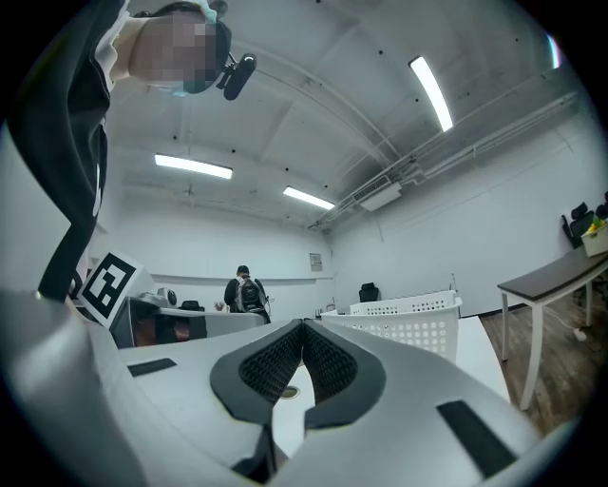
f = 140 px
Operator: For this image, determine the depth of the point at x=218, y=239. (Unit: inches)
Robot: 116.1in or so.
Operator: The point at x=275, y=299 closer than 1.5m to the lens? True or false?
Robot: false
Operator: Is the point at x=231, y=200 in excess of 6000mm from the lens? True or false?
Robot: false
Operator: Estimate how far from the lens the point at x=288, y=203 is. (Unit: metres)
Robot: 3.667m, roughly.
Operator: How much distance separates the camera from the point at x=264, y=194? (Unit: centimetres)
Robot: 325.8cm, roughly.
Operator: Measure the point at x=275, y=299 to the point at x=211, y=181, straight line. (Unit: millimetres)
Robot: Estimated: 3061mm.
